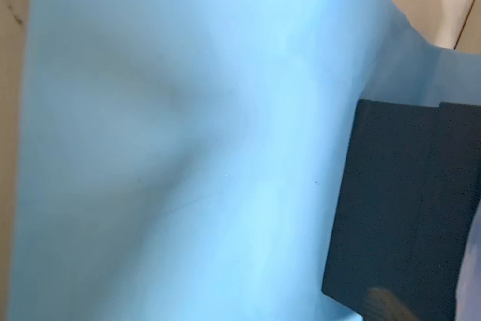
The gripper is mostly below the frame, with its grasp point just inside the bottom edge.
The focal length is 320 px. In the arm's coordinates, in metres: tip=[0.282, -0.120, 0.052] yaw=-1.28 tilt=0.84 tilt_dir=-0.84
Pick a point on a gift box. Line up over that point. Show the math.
Gift box: at (413, 206)
Where the gripper would land: (158, 255)
Error right in the image ~ 0.132 m
Error up in the image ~ -0.005 m (as if seen from straight overhead; perspective puts the point's pixel above the landing spot)
Image right, in the arm's axes = (cos(yaw), sin(yaw)) = (cos(-1.28), sin(-1.28)) = (0.287, -0.958)
Image up, in the arm's axes = (-sin(yaw), cos(yaw)) = (0.958, 0.287)
Move = error right * image right + error up * image up = 0.132 * (0.287, -0.958) + (-0.005) * (0.958, 0.287) = (0.033, -0.128) m
Target = tip + move = (0.282, -0.120) + (0.033, -0.128) = (0.315, -0.248) m
Distance to move = sqrt(0.033**2 + (-0.128)**2) = 0.132 m
Lined up before moving (within 0.02 m)? 0.132 >= 0.02, so no
